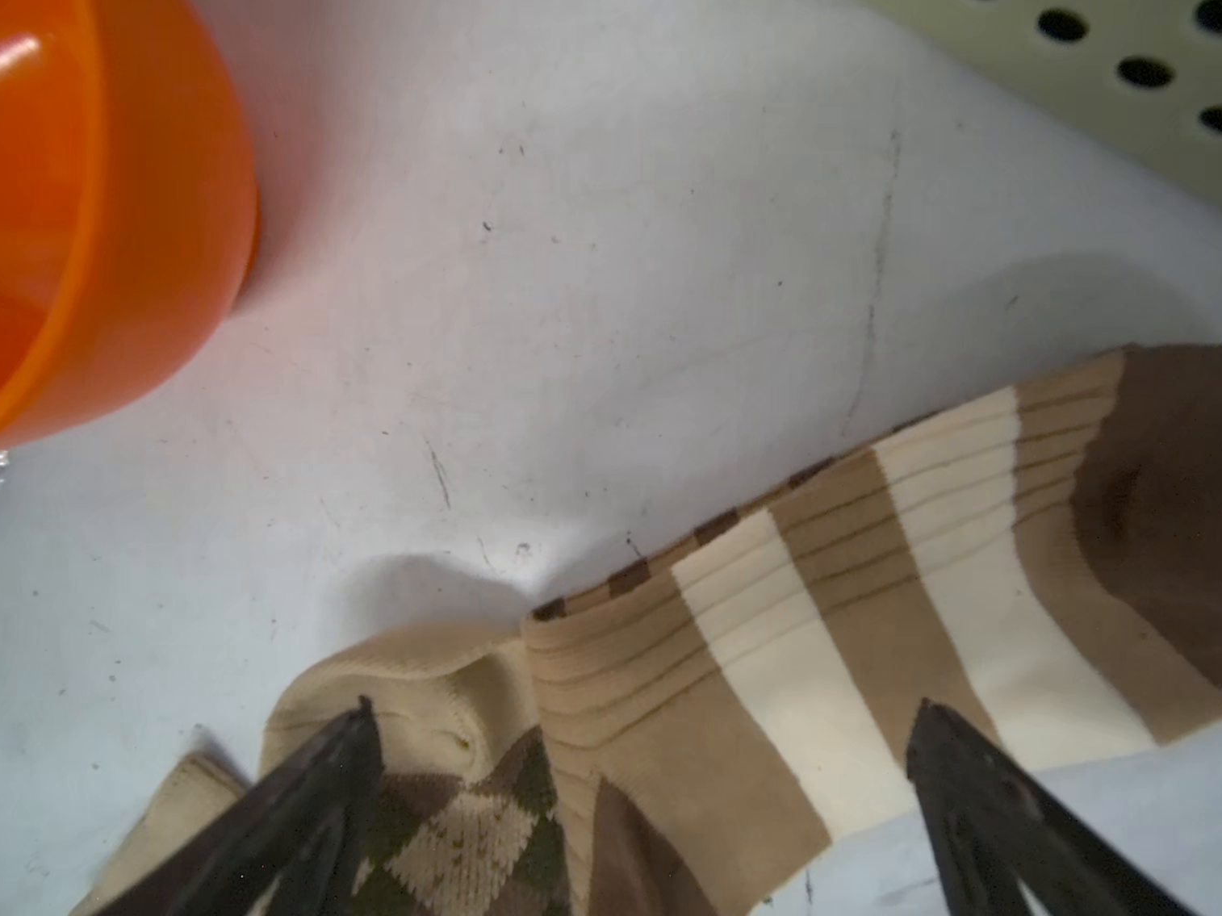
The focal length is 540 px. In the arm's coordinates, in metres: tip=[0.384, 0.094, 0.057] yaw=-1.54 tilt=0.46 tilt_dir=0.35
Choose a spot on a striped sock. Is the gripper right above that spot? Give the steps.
Striped sock: pixel (977, 550)
Spot straight below the gripper: (659, 680)
Gap right in the picture ≈ 0.065 m
Gap up in the picture ≈ 0.028 m
Picture right, in the arm's axes = (cos(yaw), sin(yaw)) = (cos(-1.54), sin(-1.54)) = (0.031, -1.000)
Picture up, in the arm's axes = (-sin(yaw), cos(yaw)) = (1.000, 0.031)
Move = gap right · picture right + gap up · picture up = 0.065 · (0.031, -1.000) + 0.028 · (1.000, 0.031) = (0.030, -0.064) m
Target = tip + move = (0.384, 0.094) + (0.030, -0.064) = (0.414, 0.030) m
Length of the move = √(0.030² + (-0.064)²) = 0.071 m
Lined up (within 0.02 m)? 0.071 ≥ 0.02, so no
